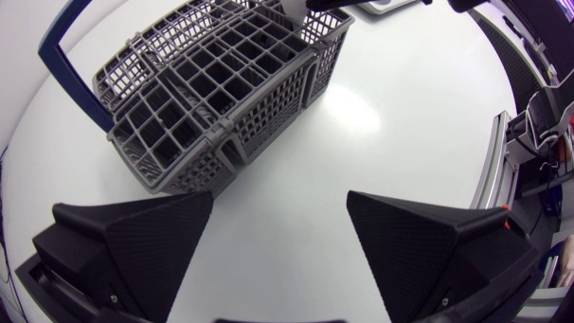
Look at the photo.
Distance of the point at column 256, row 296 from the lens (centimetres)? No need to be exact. About 20 centimetres
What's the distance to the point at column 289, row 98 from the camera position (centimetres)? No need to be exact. About 19 centimetres
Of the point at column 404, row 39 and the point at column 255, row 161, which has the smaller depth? The point at column 255, row 161
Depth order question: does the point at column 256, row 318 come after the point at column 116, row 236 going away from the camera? Yes
